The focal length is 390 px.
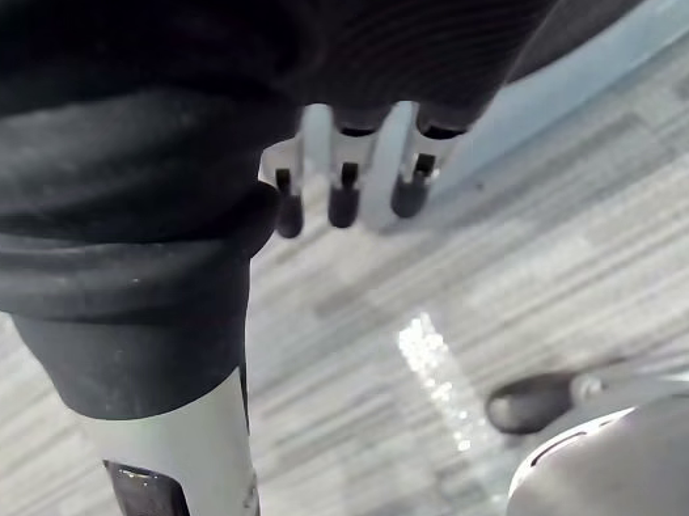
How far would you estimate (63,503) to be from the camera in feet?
2.49

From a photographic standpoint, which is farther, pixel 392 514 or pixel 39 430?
pixel 39 430

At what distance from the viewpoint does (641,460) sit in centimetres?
18.2

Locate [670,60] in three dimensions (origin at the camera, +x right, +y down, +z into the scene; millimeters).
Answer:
(409, -248, 519)

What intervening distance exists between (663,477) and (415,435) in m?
0.43

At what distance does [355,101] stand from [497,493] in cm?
58.4

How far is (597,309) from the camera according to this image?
0.51 m

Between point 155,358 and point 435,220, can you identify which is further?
point 435,220

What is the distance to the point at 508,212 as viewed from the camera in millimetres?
563

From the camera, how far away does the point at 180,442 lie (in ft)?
0.23

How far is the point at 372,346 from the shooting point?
60.2 cm

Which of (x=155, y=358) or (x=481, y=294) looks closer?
(x=155, y=358)

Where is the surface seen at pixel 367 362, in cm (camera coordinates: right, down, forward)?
(3.3, 15.8, 60.0)

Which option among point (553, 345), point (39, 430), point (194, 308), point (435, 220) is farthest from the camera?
point (39, 430)

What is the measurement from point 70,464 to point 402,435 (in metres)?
0.69

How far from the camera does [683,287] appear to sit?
19.03 inches

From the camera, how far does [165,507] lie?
77 millimetres

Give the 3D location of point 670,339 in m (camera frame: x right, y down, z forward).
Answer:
(0.378, 0.096, 0.479)

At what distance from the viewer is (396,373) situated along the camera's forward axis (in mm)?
583

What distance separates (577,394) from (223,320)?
543mm

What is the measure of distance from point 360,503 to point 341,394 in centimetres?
15.2

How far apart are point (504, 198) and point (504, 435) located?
31.6cm

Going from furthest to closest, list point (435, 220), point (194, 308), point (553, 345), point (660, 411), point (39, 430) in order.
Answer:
point (39, 430)
point (435, 220)
point (553, 345)
point (660, 411)
point (194, 308)
